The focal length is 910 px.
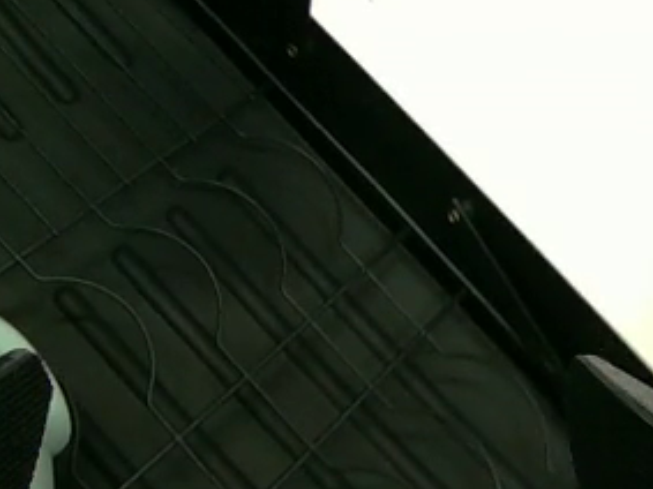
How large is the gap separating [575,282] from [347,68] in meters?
0.193

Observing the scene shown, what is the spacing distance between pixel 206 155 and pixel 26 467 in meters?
0.284

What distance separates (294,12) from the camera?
0.363 m

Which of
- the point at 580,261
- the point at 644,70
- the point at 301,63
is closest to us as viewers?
the point at 301,63

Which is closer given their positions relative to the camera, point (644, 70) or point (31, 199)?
point (31, 199)

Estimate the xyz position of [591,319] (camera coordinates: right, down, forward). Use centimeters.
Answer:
(10.4, 2.9, 35.1)

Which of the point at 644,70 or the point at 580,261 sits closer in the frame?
the point at 580,261

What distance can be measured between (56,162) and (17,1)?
81 millimetres

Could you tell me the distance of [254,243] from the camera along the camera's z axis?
1.323 ft

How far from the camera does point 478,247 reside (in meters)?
0.369

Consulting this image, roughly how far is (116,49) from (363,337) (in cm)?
17.4

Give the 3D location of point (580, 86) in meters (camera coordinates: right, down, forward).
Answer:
(0.152, -0.095, 0.541)

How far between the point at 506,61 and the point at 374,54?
8.4cm

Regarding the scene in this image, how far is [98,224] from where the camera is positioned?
0.386 m

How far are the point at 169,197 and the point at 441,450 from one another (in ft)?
0.533

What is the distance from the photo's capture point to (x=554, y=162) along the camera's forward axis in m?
0.510

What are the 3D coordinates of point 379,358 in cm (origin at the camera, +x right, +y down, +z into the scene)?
(2.4, 5.0, 39.8)

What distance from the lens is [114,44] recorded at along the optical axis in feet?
1.378

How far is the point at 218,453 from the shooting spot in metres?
0.360

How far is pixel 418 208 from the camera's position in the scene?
0.392m

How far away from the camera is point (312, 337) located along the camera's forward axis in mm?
393

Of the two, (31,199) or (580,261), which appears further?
(580,261)

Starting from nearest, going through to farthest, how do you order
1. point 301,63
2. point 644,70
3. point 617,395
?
point 617,395
point 301,63
point 644,70
